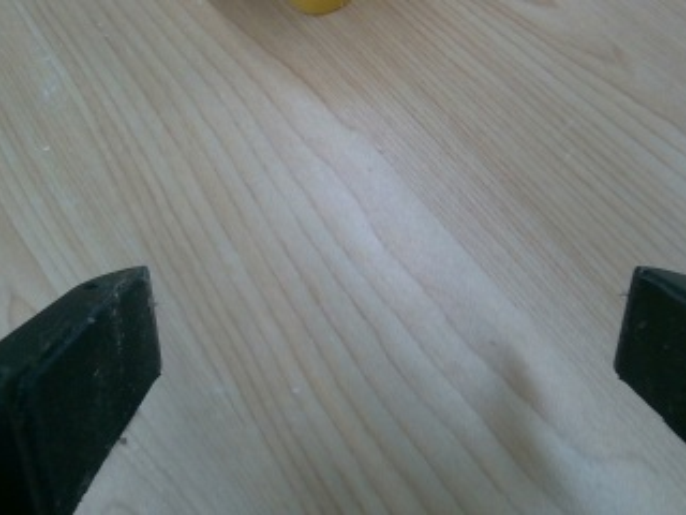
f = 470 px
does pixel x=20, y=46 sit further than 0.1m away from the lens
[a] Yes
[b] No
a
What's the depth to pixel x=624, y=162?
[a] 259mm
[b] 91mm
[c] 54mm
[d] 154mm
d
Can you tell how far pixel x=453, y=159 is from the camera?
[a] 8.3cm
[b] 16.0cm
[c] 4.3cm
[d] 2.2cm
b
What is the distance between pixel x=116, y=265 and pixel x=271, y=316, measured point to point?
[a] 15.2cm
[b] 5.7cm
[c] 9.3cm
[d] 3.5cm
b
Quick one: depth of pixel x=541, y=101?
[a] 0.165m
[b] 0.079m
a
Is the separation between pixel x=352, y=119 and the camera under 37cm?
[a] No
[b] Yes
b
